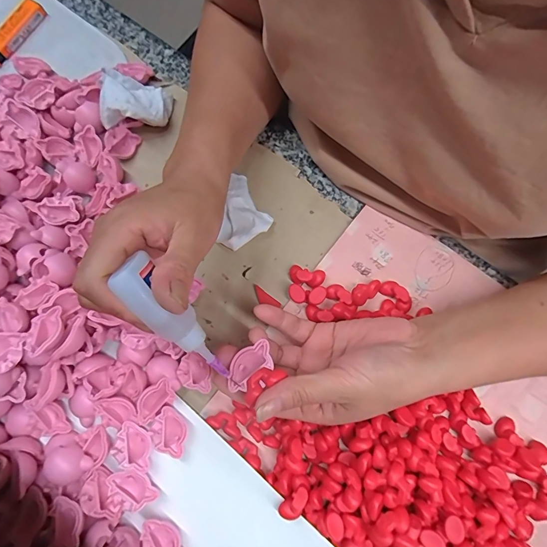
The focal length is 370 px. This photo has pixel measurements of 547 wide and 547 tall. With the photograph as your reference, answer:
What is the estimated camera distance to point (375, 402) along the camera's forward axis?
0.23 metres

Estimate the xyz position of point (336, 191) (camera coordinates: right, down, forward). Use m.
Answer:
(0.060, -0.078, 0.348)

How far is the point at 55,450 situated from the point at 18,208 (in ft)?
0.70

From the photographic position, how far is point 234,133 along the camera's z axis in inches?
11.44

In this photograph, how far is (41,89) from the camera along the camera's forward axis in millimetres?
350

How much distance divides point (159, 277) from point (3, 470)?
20.5 cm

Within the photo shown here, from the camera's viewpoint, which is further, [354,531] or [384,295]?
[384,295]

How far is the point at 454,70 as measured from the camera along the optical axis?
0.20 meters

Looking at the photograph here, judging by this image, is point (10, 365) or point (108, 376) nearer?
point (10, 365)

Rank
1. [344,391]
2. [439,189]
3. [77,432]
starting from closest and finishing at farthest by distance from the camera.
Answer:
1. [344,391]
2. [439,189]
3. [77,432]

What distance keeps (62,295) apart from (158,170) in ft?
0.49

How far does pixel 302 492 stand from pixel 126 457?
0.442 ft

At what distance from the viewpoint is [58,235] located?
32.7cm

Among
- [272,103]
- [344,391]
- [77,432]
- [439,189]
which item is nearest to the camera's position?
[344,391]

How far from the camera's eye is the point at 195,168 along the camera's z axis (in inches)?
10.15

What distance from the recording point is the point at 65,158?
1.174 ft

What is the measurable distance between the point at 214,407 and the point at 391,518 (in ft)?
0.51

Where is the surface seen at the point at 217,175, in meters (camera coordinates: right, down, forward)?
(-0.041, -0.072, 0.269)

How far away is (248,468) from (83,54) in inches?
17.21

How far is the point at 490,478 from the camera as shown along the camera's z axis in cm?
26.8

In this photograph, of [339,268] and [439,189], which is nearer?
[439,189]

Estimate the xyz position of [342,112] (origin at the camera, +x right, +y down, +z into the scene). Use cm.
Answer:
(5.0, -11.7, 26.5)

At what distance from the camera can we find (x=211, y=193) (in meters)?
0.25
